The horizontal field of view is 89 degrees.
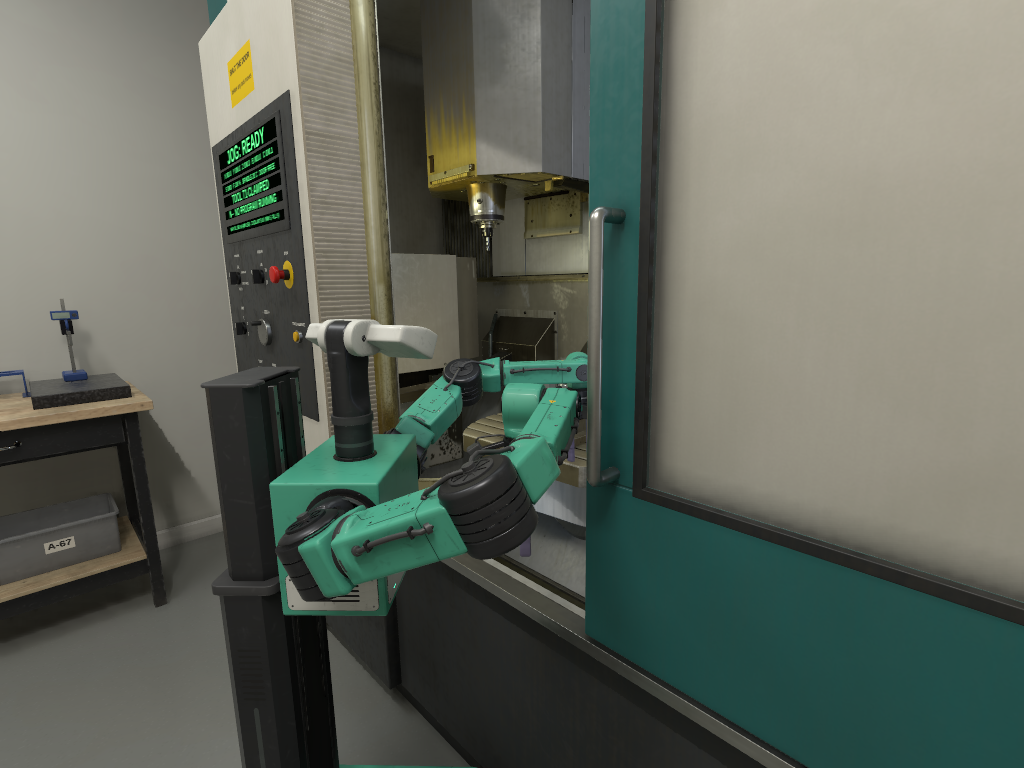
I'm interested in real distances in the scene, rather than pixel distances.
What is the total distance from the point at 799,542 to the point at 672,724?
1.482ft

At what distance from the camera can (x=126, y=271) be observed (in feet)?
8.160

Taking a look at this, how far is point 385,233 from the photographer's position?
4.429 ft

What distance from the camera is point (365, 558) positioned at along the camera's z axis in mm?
594

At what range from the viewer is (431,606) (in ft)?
4.671

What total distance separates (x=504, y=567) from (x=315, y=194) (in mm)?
970

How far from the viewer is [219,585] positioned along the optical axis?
803mm

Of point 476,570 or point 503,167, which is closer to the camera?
point 476,570

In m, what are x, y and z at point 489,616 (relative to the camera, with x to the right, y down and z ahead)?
(-0.053, 0.548, 1.228)

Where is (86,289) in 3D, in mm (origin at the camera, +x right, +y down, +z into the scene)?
(-1955, -434, 2395)

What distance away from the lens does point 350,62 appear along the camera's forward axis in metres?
1.238

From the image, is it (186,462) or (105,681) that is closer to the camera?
(105,681)

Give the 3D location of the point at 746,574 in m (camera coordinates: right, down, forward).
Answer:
(0.317, 0.258, 0.706)

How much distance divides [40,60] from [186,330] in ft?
4.047

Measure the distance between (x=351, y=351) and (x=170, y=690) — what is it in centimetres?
171.3

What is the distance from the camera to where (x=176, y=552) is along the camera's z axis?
2.686 m

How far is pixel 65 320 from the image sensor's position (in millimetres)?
2178

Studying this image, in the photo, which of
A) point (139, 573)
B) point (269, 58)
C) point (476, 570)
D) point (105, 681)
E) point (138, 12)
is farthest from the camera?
point (138, 12)

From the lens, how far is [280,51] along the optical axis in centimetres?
122.3

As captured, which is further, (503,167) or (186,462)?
(186,462)

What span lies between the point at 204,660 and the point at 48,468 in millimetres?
1272

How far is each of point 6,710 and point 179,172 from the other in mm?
2286

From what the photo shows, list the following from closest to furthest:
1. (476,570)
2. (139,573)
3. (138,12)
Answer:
(476,570), (139,573), (138,12)
